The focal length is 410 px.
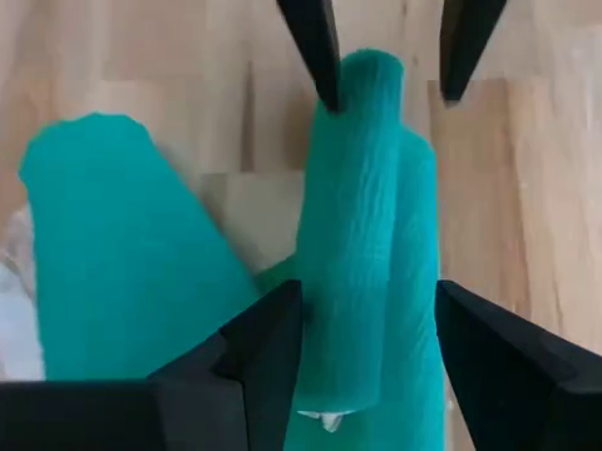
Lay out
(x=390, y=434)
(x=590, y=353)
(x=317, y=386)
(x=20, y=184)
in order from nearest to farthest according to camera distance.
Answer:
(x=590, y=353) < (x=317, y=386) < (x=390, y=434) < (x=20, y=184)

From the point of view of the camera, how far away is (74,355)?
0.15m

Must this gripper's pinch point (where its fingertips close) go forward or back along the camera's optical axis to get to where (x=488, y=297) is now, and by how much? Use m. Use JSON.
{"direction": "forward", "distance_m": 0.025}

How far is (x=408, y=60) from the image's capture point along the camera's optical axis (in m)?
0.15

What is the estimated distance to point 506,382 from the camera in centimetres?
6.8

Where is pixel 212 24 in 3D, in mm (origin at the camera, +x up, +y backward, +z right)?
(83, -169, -36)

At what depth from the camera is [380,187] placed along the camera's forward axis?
0.361 ft

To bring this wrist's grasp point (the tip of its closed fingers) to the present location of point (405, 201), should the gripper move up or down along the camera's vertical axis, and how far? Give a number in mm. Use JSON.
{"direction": "up", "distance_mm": 27}

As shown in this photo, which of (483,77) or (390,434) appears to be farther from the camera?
(483,77)

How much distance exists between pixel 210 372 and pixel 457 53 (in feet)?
0.29

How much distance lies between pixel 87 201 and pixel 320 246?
99mm

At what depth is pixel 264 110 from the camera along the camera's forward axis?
0.16m

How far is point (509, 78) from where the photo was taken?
0.15 meters

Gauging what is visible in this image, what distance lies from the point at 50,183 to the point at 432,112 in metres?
0.15

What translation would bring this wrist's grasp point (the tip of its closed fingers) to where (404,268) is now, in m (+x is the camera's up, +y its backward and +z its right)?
(0.006, -0.014, 0.012)

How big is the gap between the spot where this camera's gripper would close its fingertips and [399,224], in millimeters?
27

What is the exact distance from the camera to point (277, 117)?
157mm

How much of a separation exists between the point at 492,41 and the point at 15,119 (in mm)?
192

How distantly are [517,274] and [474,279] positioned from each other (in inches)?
0.57

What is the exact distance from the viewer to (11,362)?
0.15 metres

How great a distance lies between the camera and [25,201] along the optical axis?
0.538 ft

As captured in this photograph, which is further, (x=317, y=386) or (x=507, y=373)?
(x=317, y=386)

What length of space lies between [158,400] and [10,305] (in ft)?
0.49

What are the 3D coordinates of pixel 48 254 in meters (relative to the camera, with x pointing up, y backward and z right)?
(-0.011, -0.156, -0.092)

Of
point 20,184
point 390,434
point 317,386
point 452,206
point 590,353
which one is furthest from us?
point 20,184

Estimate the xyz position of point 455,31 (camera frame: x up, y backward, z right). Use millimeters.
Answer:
(46, -93, 37)

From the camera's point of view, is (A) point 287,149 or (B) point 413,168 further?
(A) point 287,149
